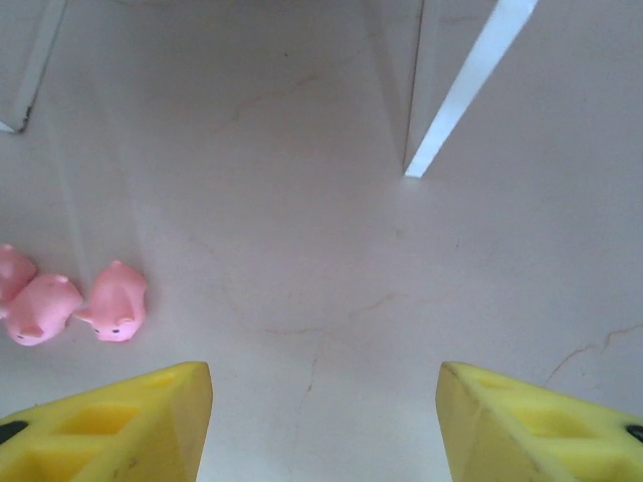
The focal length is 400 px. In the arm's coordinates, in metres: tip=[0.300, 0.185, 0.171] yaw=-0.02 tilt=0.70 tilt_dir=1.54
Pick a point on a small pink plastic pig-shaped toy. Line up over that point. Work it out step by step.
Small pink plastic pig-shaped toy: at (115, 313)
Going straight down, the gripper lands at: (320, 352)
Offset right in the image ≈ -0.119 m
Offset up in the image ≈ 0.022 m
Image right, in the arm's axes = (cos(yaw), sin(yaw)) = (cos(-0.02), sin(-0.02)) = (1.000, -0.020)
Image up, in the arm's axes = (-sin(yaw), cos(yaw)) = (0.020, 1.000)
Move = offset right × image right + offset up × image up = -0.119 × (1.000, -0.020) + 0.022 × (0.020, 1.000) = (-0.119, 0.024) m
Goal = tip + move = (0.300, 0.185) + (-0.119, 0.024) = (0.181, 0.209) m
Distance to move = √((-0.119)² + 0.024²) = 0.121 m
Lined up before the move (within 0.02 m)? 0.121 ≥ 0.02, so no
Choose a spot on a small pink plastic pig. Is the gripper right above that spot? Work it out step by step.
Small pink plastic pig: at (18, 270)
Going straight down, the gripper lands at: (320, 352)
Offset right in the image ≈ -0.185 m
Offset up in the image ≈ 0.047 m
Image right, in the arm's axes = (cos(yaw), sin(yaw)) = (cos(-0.02), sin(-0.02)) = (1.000, -0.020)
Image up, in the arm's axes = (-sin(yaw), cos(yaw)) = (0.020, 1.000)
Move = offset right × image right + offset up × image up = -0.185 × (1.000, -0.020) + 0.047 × (0.020, 1.000) = (-0.184, 0.051) m
Goal = tip + move = (0.300, 0.185) + (-0.184, 0.051) = (0.116, 0.236) m
Distance to move = √((-0.184)² + 0.051²) = 0.191 m
Lined up (within 0.02 m)? 0.191 ≥ 0.02, so no
